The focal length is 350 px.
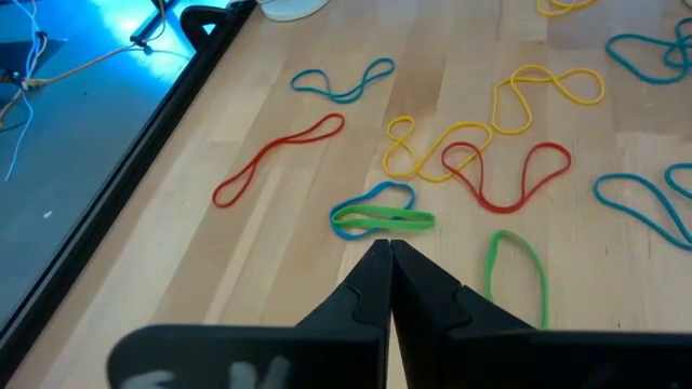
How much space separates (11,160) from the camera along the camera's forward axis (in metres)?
2.054

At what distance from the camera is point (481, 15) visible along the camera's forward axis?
1.260ft

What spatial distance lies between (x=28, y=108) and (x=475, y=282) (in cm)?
316.7

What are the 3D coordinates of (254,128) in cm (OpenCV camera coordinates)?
(-10.0, -7.4, 37.0)

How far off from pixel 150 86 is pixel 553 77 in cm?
237.3

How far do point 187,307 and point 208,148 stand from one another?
0.556 feet

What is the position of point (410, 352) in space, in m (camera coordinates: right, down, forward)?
(0.015, 0.038, 0.085)

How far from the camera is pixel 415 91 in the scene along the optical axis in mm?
345

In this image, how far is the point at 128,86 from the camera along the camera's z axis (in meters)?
2.201

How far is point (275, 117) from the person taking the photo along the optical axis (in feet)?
1.216

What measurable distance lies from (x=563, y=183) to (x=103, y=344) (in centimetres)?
37.5

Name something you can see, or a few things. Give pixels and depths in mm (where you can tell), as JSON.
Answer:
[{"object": "red band", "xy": [503, 208]}, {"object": "black frame rail", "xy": [160, 141], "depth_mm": 387}, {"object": "green-and-blue rubber band", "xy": [381, 212]}]

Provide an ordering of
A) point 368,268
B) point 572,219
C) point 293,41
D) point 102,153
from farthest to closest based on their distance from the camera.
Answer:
1. point 102,153
2. point 293,41
3. point 572,219
4. point 368,268

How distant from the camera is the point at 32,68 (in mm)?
2666

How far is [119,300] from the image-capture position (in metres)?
0.291

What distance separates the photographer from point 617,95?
0.288 meters

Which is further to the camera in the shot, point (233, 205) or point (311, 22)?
point (311, 22)
